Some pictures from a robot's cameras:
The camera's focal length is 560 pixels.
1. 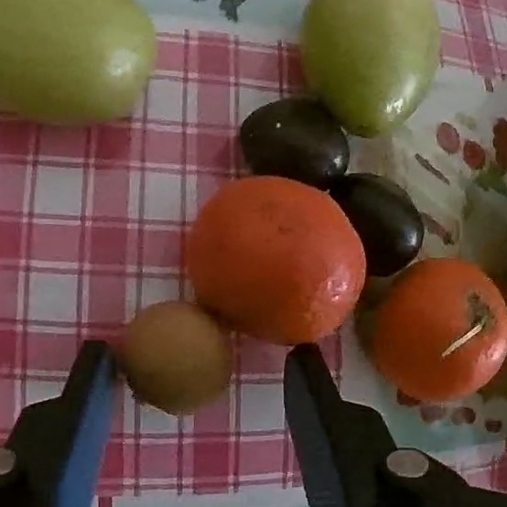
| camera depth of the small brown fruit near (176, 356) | 4.4 inches. |
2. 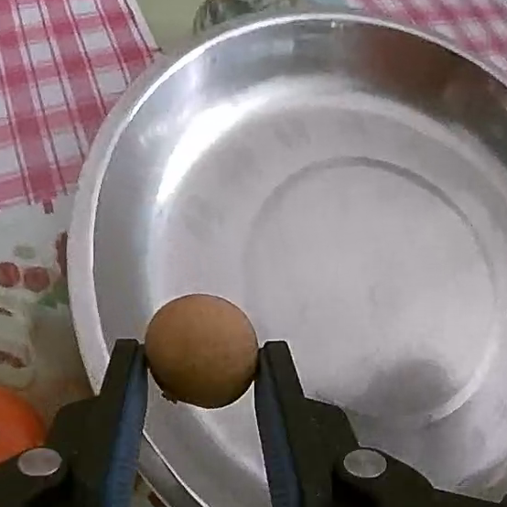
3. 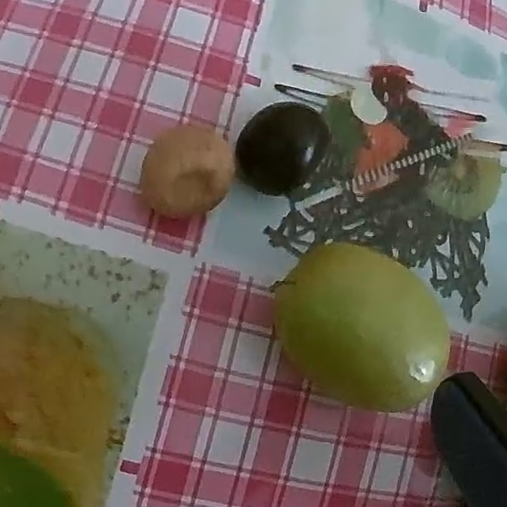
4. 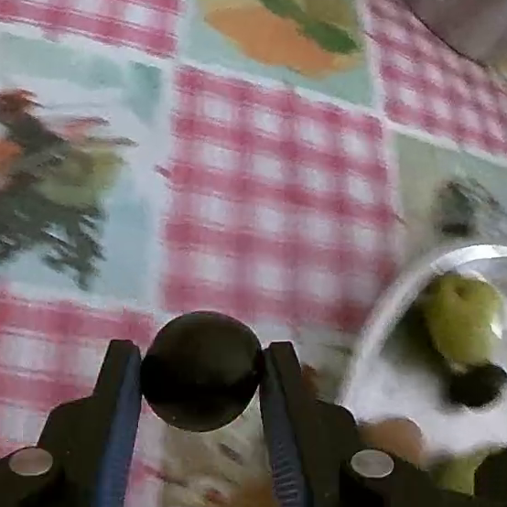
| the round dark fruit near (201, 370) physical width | 1.0 inches. |
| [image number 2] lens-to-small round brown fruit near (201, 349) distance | 4.4 inches. |
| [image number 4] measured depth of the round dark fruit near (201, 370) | 4.5 inches. |
